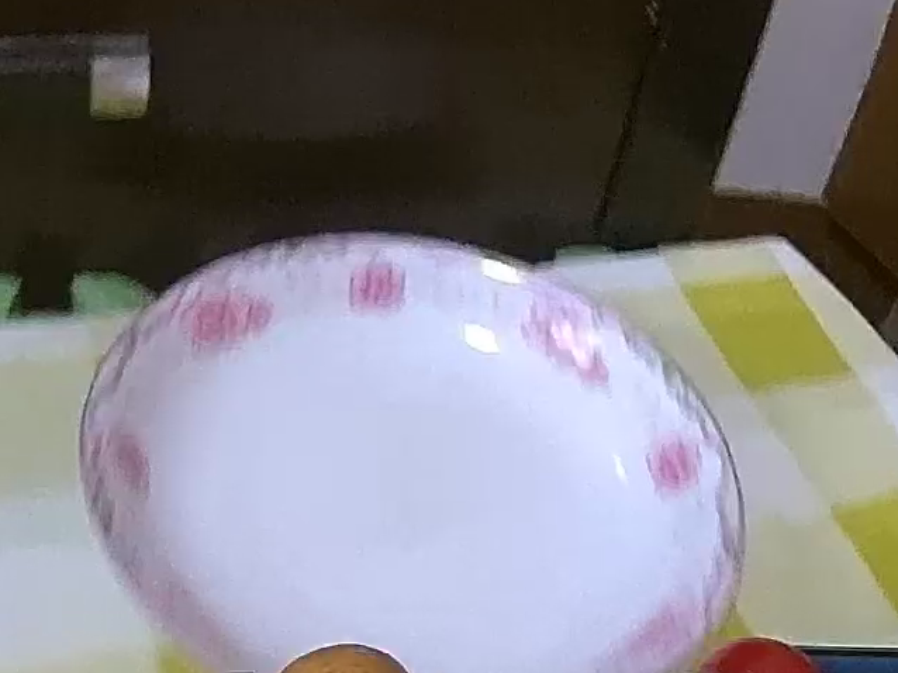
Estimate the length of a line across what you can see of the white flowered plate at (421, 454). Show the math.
Real size ≈ 18.2 cm
Opposite edges: (89, 395), (742, 556)
Size in the image = sqrt((742 - 89)^2 + (556 - 395)^2) = 673 px
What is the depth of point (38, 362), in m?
0.333
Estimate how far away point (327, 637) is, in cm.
26.8
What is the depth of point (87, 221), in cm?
35.2
